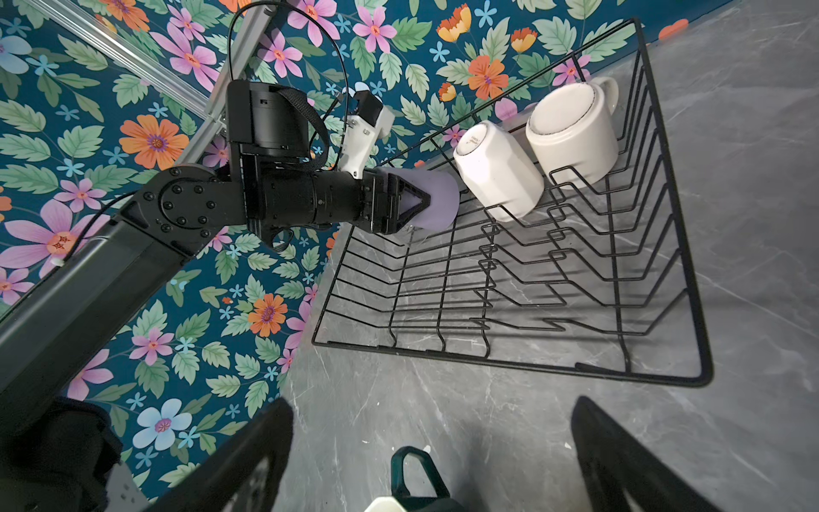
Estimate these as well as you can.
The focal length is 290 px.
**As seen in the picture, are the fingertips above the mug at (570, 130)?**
No.

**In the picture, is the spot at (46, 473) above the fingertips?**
No.

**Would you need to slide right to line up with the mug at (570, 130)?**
Yes

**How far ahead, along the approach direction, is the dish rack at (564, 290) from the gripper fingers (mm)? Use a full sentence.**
Projected onto the approach axis, the distance from the fingertips to the dish rack at (564, 290) comes to 218 mm.

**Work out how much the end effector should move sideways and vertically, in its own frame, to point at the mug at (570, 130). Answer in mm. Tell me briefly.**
The gripper should go 147 mm right and 58 mm up.

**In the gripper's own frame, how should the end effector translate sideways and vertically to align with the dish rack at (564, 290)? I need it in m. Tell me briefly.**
You'd move 0.162 m right and 0.102 m down.

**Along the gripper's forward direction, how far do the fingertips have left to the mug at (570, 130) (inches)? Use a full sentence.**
Moving straight along its axis, the tool tip reaches the level of the mug at (570, 130) after 9.8 in.

